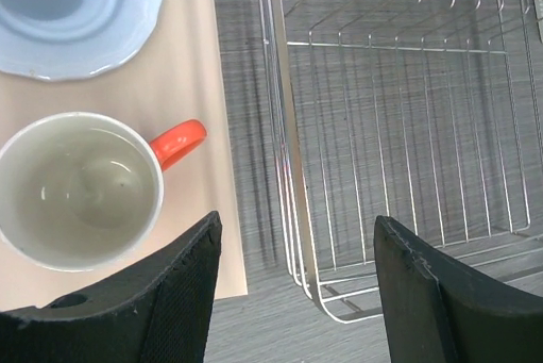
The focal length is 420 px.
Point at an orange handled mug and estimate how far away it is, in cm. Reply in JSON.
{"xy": [74, 182], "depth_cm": 29.7}
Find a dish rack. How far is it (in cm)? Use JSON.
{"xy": [424, 110], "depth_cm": 43.3}
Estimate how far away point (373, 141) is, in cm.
40.6
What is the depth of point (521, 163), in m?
0.478
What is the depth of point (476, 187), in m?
0.452
